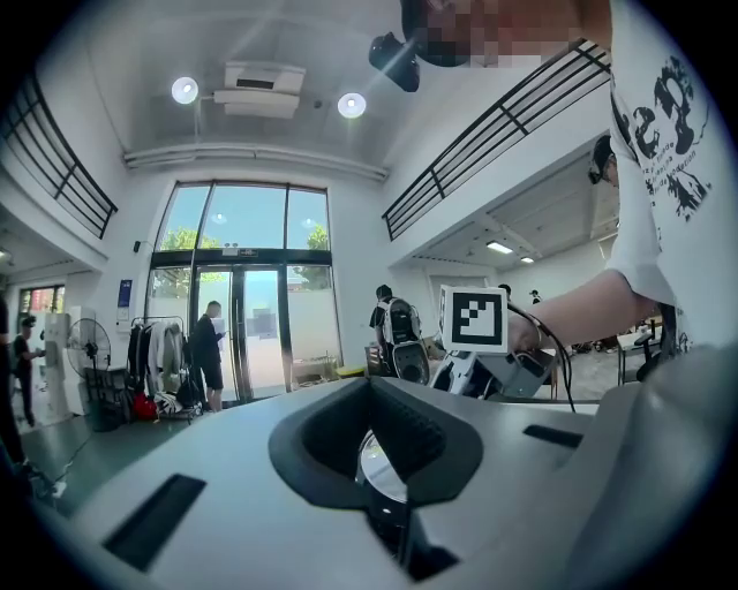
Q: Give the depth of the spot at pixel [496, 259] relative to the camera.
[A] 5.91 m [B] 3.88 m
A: [A]
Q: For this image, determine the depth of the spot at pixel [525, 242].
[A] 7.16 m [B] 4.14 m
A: [B]
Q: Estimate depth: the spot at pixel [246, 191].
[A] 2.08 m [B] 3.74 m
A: [B]
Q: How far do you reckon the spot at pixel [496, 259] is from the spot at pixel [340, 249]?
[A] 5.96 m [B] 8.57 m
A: [A]
